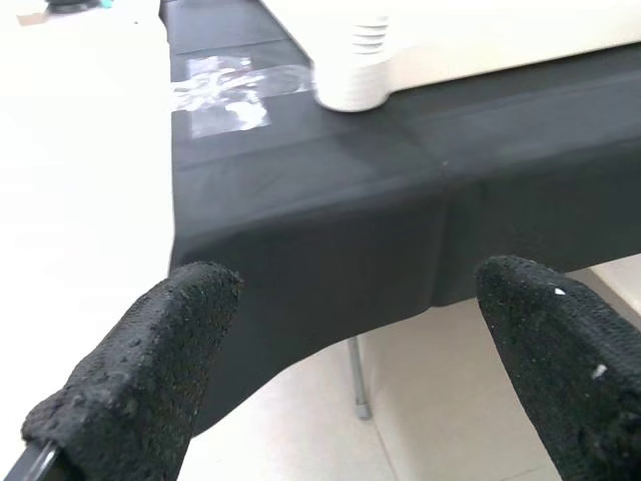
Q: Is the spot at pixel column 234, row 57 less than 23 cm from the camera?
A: No
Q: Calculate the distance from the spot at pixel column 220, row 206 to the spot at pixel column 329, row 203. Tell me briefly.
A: Best guess: 6 cm.
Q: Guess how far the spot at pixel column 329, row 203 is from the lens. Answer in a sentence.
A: It's roughly 24 cm from the lens.
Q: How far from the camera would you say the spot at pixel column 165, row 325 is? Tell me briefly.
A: About 7 cm.
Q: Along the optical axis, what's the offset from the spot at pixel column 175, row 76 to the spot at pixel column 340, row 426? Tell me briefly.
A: 51 cm more distance.
